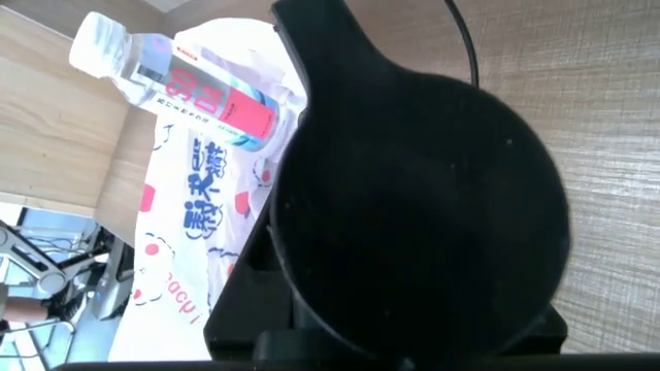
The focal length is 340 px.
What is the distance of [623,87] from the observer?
18.9cm

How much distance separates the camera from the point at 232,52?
0.298 metres

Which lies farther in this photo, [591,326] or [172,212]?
[172,212]

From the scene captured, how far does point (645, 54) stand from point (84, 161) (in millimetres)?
837

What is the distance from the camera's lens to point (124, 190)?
2.077 feet

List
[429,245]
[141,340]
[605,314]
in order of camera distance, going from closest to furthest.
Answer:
[429,245], [605,314], [141,340]

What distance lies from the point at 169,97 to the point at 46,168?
0.584 metres

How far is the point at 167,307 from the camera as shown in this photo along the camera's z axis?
0.299 metres

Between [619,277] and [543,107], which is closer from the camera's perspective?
[619,277]

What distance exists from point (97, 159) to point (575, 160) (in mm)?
803

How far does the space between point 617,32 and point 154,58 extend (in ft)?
0.966

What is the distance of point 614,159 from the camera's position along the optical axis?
18.3 cm

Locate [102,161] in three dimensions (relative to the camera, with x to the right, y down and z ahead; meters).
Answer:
(-0.474, -0.049, 0.705)

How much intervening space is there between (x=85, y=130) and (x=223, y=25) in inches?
22.17

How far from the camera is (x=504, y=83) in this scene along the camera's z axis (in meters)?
0.231

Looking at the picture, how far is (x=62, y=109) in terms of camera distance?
2.119 ft

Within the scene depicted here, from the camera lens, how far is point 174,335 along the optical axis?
1.036ft

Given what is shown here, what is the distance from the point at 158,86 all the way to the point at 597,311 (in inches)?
11.80

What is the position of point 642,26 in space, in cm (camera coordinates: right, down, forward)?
(18.0, -9.0, 19.1)

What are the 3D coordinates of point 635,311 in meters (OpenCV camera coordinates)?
(0.152, 0.063, 0.164)

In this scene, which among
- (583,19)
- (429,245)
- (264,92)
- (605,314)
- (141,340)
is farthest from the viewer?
(264,92)

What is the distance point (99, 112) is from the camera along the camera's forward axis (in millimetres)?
687

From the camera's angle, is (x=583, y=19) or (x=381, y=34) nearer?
(x=583, y=19)
